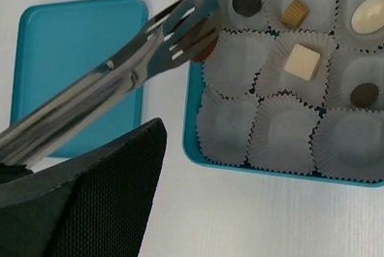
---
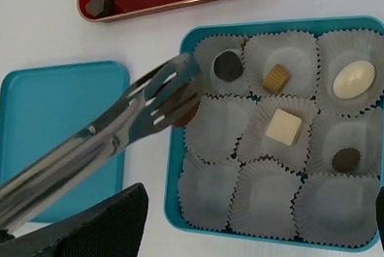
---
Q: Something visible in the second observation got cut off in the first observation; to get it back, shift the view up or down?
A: Up
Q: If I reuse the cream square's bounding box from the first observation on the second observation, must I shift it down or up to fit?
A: Down
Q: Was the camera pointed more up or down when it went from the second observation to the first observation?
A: Down
